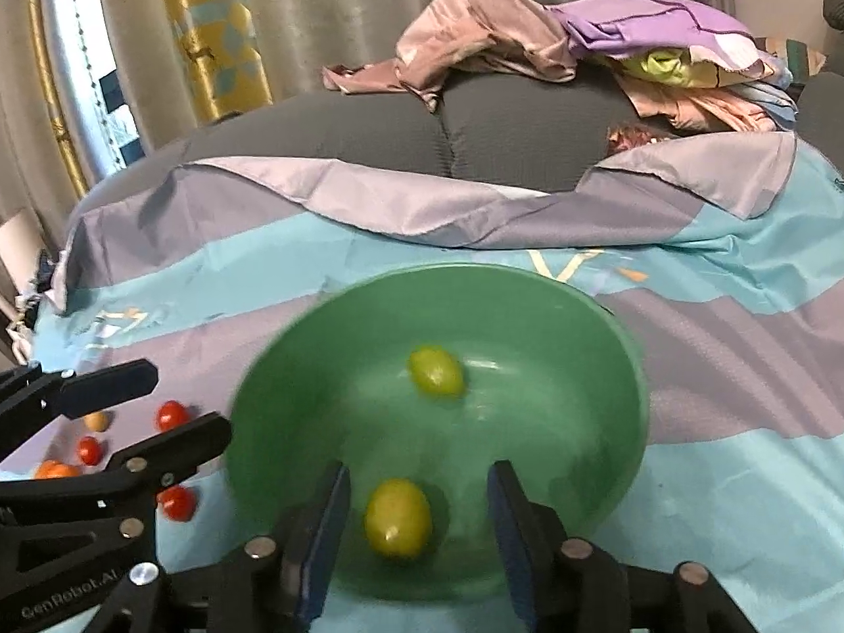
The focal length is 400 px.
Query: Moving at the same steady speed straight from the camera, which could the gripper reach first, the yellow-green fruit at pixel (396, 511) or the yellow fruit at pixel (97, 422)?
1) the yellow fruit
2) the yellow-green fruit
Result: 2
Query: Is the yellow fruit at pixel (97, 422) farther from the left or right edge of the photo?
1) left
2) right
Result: 2
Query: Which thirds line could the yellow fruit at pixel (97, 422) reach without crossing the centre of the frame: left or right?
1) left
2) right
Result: 1
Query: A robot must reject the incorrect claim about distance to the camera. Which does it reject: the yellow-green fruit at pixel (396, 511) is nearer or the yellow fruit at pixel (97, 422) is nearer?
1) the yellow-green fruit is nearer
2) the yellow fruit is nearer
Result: 2
